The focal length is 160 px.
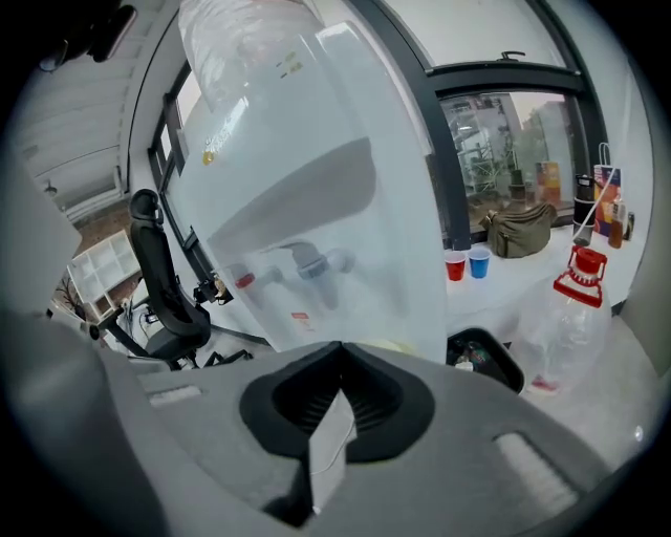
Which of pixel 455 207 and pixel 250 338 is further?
pixel 250 338

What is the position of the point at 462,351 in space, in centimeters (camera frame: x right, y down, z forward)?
(41.7, 29.1, 40.9)

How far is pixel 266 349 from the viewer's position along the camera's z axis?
100.6 centimetres

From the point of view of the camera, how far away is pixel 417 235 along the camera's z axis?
0.320ft

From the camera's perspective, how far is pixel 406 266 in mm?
113

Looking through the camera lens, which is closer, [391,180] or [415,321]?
[391,180]

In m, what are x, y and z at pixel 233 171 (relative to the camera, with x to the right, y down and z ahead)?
(-0.095, -0.085, 0.115)

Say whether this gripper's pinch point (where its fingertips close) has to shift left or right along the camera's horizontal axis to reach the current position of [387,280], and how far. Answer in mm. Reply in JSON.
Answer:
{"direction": "right", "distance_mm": 55}

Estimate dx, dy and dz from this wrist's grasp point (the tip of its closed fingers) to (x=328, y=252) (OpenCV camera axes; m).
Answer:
(-0.003, -0.067, 0.058)

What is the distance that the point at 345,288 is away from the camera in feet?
0.591

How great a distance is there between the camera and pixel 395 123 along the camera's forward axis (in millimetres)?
68

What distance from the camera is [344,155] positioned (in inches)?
3.49

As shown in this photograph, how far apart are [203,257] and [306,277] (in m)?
2.359

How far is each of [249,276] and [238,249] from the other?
0.227 ft

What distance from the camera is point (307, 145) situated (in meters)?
0.088

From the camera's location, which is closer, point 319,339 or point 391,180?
point 391,180

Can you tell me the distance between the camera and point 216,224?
0.162 metres

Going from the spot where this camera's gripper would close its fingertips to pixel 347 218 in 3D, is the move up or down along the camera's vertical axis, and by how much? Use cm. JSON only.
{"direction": "up", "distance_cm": 9.5}

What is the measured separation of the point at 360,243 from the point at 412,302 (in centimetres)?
7.0

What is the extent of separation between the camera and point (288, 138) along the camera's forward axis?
89 mm

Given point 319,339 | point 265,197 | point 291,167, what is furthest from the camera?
point 319,339

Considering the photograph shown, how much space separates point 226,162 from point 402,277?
196 millimetres

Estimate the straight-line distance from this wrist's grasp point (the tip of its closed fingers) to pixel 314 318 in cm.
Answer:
13.1

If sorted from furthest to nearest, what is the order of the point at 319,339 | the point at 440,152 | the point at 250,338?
the point at 250,338, the point at 440,152, the point at 319,339

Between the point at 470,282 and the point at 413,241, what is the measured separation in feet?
1.573

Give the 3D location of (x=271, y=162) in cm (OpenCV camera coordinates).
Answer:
(-5.0, -7.7, 10.1)

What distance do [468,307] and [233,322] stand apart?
1.501 meters
